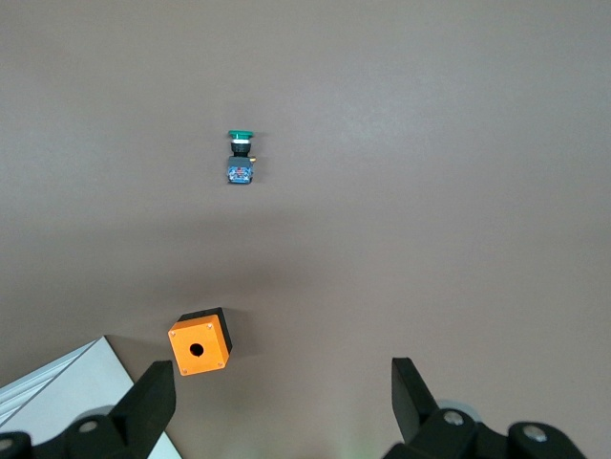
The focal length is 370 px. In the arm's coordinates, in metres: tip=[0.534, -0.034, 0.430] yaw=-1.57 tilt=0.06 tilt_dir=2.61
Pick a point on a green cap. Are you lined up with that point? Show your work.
Green cap: pixel (239, 134)
Going straight down, the gripper lands at: (307, 221)
Error right in the picture ≈ -0.099 m
Error up in the picture ≈ 0.136 m
Picture right, in the arm's axes = (cos(yaw), sin(yaw)) = (cos(-1.57), sin(-1.57)) = (0.001, -1.000)
Picture up, in the arm's axes = (-sin(yaw), cos(yaw)) = (1.000, 0.001)
Move = error right * picture right + error up * picture up = -0.099 * (0.001, -1.000) + 0.136 * (1.000, 0.001) = (0.136, 0.099) m
New position = tip + move = (0.534, -0.034) + (0.136, 0.099) = (0.670, 0.065) m
Length of the move = sqrt(0.136^2 + 0.099^2) = 0.168 m
Lined up (within 0.02 m)? 0.168 >= 0.02, so no
